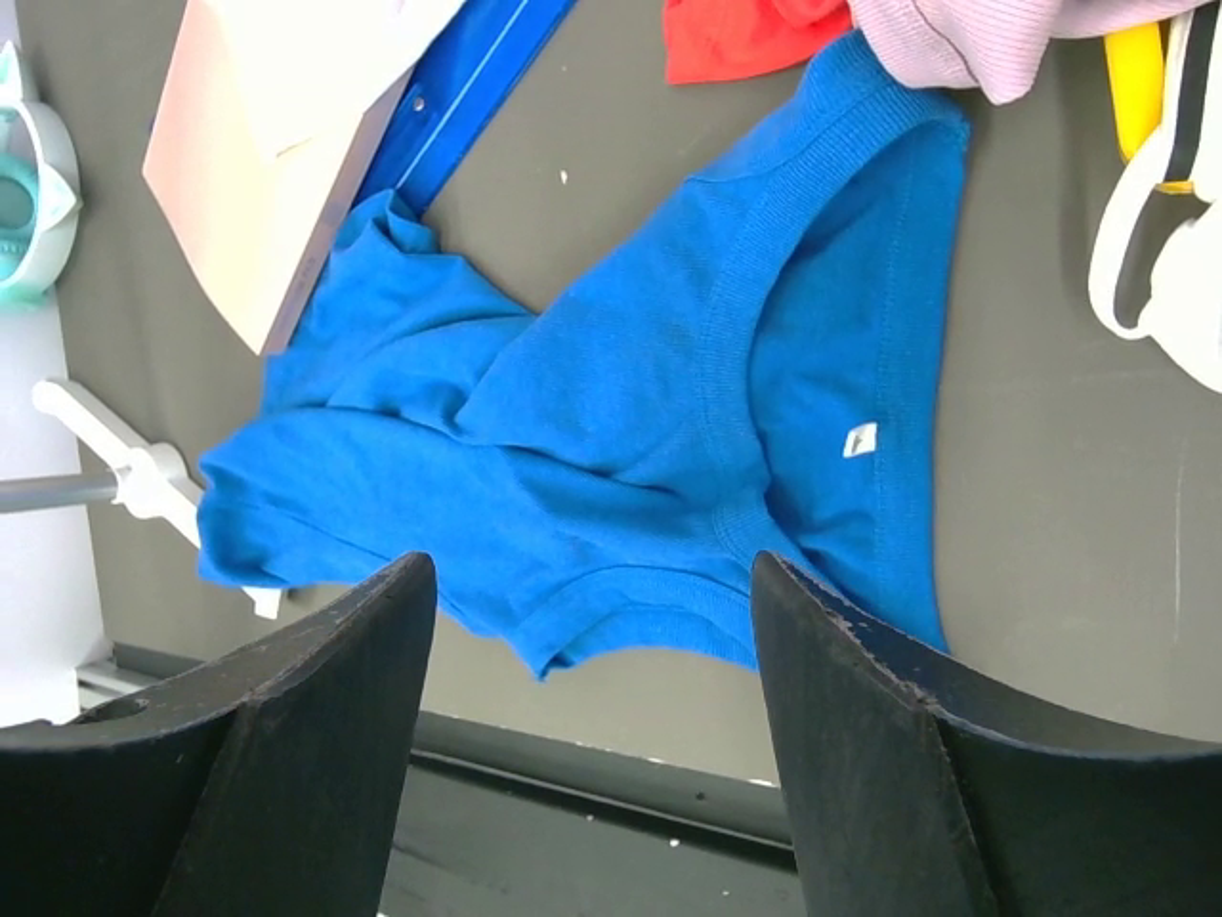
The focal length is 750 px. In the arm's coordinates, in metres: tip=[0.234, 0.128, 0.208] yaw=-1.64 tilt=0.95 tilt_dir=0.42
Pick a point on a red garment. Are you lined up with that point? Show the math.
Red garment: pixel (718, 39)
Where the gripper would land if lowered vertically: (853, 486)
Error right in the picture ≈ -0.057 m
Error up in the picture ≈ 0.188 m
Picture right, in the arm's axes = (cos(yaw), sin(yaw)) = (cos(-1.64), sin(-1.64)) = (-0.069, -0.998)
Picture up, in the arm's axes = (-sin(yaw), cos(yaw)) = (0.998, -0.069)
Move = error right · picture right + error up · picture up = -0.057 · (-0.069, -0.998) + 0.188 · (0.998, -0.069) = (0.192, 0.044) m
Target = tip + move = (0.234, 0.128) + (0.192, 0.044) = (0.426, 0.172) m
Length of the move = √(0.192² + 0.044²) = 0.197 m
Lined up (within 0.02 m)? 0.197 ≥ 0.02, so no
